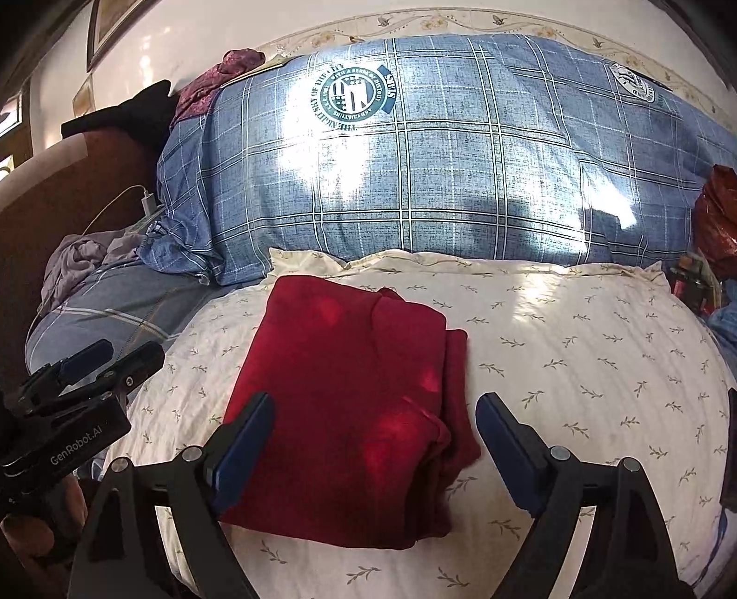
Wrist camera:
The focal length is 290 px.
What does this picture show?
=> A gripper's jaws are on either side of a red cloth item lying on a cream patterned cover, with a blue plaid fabric-covered backrest behind it.
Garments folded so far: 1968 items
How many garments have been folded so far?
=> 1968 items have been folded so far.
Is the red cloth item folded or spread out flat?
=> The red cloth item is folded.
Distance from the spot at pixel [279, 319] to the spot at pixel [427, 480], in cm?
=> Looks like 19.8 cm.
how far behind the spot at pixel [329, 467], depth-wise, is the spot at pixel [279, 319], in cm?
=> It's 11.0 cm deeper.
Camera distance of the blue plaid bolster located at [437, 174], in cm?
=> It's about 43.3 cm away.
